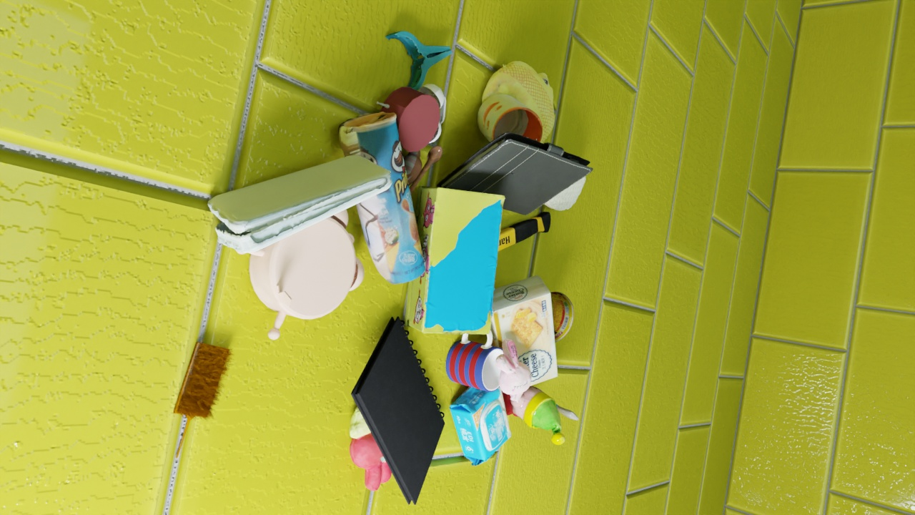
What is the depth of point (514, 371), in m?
1.061
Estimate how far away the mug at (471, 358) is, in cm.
110.4
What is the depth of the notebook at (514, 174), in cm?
105.3
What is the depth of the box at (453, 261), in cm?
100.4
